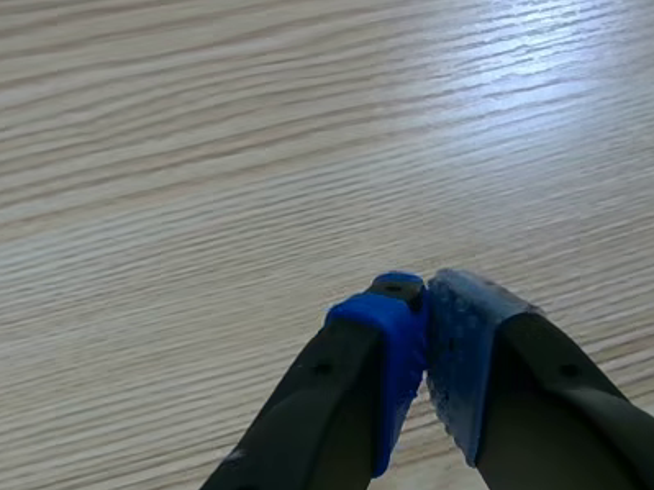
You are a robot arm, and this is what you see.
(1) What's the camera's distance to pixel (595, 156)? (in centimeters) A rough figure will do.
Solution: Somewhere near 17 cm.
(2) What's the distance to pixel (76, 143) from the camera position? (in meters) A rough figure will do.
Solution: Depth: 0.18 m.
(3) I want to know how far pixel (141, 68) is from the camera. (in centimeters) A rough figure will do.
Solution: 18 cm or so.
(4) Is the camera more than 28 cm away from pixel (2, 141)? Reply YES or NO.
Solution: NO
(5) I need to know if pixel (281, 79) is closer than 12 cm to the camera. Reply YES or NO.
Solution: NO
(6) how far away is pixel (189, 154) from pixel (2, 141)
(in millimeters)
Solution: The distance is about 51 mm.
